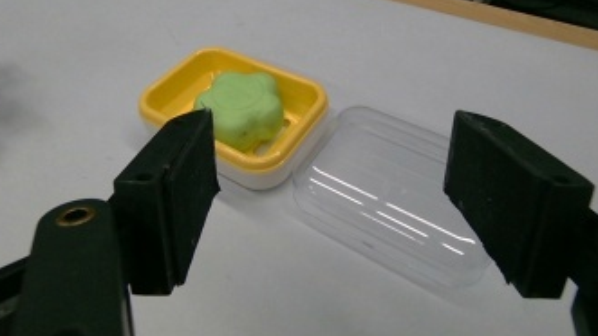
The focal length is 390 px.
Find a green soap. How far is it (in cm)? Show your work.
Location: (241, 98)
Opposite edges: (223, 74), (265, 140)
Apparent size = √((265 − 223)² + (140 − 74)²) = 78 px
Physical size ≈ 6.0 cm
Depth = focal length × physical size ÷ apparent size = 390 × 6.0 ÷ 78 = 30.0 cm
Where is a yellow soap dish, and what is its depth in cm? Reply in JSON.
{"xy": [259, 167], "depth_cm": 25.2}
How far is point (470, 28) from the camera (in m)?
0.408
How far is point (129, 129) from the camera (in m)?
0.326
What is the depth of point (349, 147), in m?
0.300
